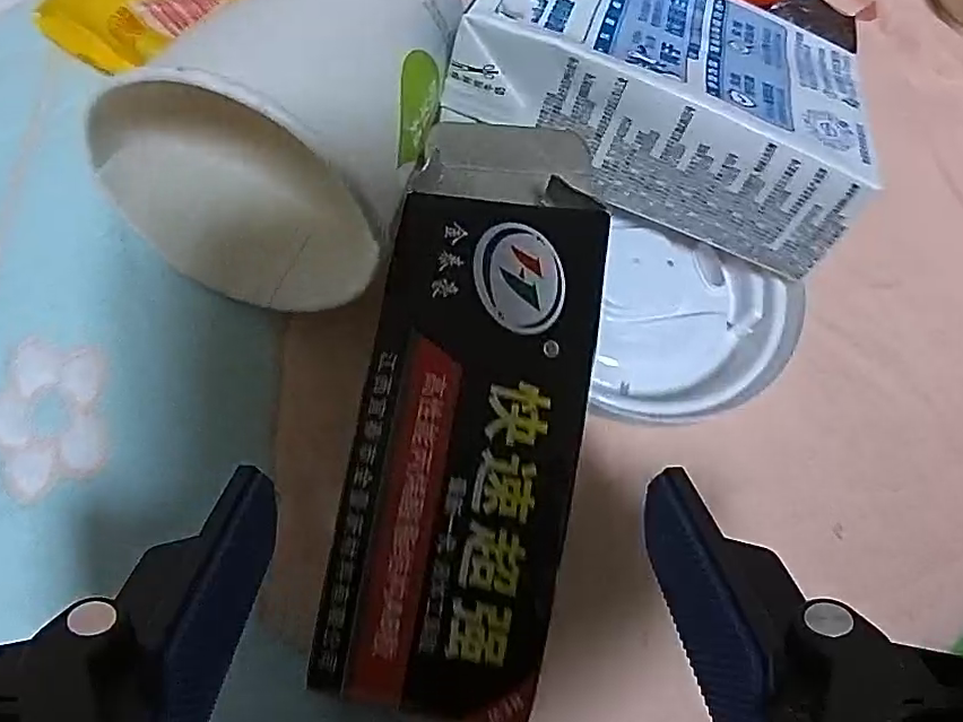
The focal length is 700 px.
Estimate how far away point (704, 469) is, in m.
0.169
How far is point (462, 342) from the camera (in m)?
0.137
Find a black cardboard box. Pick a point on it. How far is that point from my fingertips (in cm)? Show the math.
Where the fingertips would meet: at (460, 483), depth ~ 13.1 cm
Black cardboard box: at (467, 463), depth ~ 12.9 cm
Forward = object depth - fingertip depth = 12.9 - 13.1 = -0.2 cm
Right of the fingertips ~ 0.1 cm
Down from the fingertips ~ -0.4 cm
Distance = sqrt(forward**2 + right**2 + down**2) = sqrt((-0.2)**2 + 0.1**2 + (-0.4)**2) = 0.5 cm
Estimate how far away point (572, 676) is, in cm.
14.1
